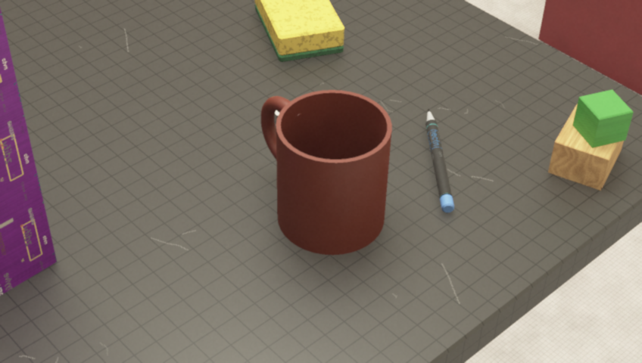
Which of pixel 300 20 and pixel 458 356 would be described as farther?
pixel 300 20

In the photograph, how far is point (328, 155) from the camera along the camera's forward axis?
73.5 cm

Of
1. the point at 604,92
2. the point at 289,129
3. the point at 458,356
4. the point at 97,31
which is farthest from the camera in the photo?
the point at 97,31

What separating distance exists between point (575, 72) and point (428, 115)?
0.484ft

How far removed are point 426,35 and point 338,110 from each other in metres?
0.222

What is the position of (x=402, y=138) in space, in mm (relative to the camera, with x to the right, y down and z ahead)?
(63, -34, 794)

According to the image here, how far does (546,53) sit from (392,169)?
209 millimetres

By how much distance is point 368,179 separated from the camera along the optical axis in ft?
2.177

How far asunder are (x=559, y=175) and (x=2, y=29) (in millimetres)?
413

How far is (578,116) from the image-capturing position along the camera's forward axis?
2.454ft

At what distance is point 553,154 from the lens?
2.475 ft

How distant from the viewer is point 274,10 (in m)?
0.877

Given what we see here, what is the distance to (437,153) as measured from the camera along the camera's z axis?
76.7cm

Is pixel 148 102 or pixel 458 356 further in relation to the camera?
pixel 148 102

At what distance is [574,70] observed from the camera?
0.865m

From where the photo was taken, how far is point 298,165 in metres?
0.656

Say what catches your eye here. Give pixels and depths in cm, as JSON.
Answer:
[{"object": "pen", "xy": [439, 164], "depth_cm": 75.8}, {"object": "sponge", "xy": [301, 28], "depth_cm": 85.8}]

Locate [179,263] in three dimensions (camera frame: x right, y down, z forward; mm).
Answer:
(-95, 55, 691)
